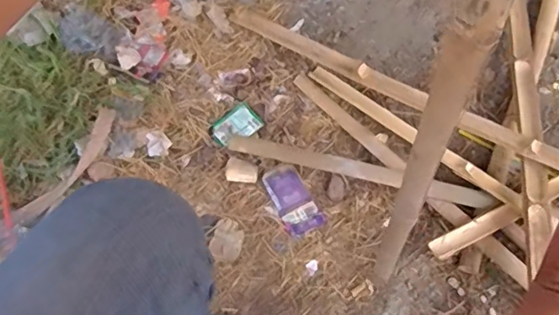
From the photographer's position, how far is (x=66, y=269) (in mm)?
418

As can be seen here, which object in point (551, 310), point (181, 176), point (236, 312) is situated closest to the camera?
point (551, 310)

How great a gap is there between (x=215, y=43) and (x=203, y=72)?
0.227ft

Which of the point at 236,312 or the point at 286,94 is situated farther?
the point at 286,94

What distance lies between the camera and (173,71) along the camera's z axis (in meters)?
1.03

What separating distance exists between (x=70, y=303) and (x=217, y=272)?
0.45 metres

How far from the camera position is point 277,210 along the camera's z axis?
92.1 centimetres

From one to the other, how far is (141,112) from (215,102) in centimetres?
14.0

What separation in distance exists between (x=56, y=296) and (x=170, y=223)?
10.6cm

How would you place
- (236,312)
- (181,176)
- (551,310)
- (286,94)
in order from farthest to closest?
1. (286,94)
2. (181,176)
3. (236,312)
4. (551,310)

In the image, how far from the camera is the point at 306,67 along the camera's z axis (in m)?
1.06

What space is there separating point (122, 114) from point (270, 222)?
33.8 centimetres

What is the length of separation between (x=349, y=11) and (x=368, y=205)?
0.43 m

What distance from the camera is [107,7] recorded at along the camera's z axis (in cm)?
105.6

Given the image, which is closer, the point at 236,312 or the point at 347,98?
the point at 236,312

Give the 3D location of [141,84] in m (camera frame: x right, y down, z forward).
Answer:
(-0.261, -0.137, 1.004)

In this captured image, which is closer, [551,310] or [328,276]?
[551,310]

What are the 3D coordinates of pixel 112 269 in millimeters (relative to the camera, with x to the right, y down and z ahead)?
(-135, 90, 426)

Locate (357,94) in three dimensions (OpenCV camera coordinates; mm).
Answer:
(151, -121, 1032)

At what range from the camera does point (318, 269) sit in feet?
2.88

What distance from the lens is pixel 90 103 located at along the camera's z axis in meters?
0.94

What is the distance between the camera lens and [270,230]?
90.7 cm

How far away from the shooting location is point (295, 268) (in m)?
0.88
